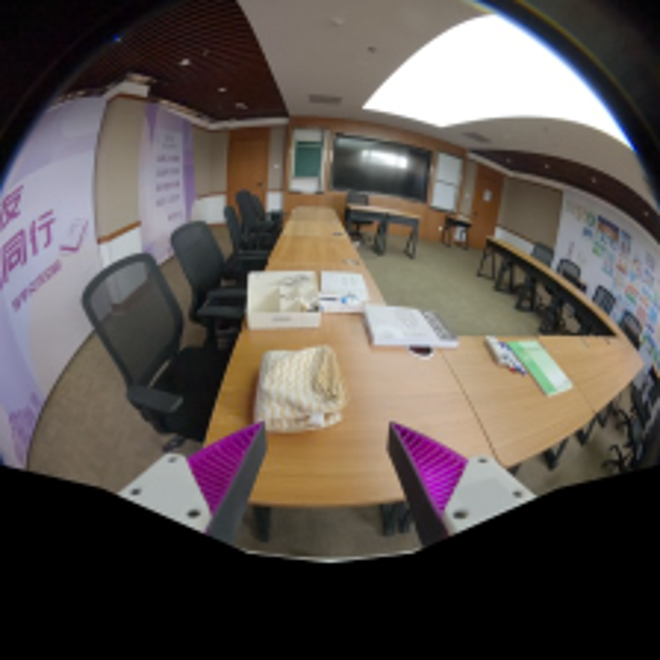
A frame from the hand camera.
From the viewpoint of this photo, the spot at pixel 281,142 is 4.41 meters away.
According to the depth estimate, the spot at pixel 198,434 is 0.76 meters from the camera.
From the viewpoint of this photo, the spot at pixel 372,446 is 0.45 meters away.
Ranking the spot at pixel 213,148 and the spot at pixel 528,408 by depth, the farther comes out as the spot at pixel 213,148.
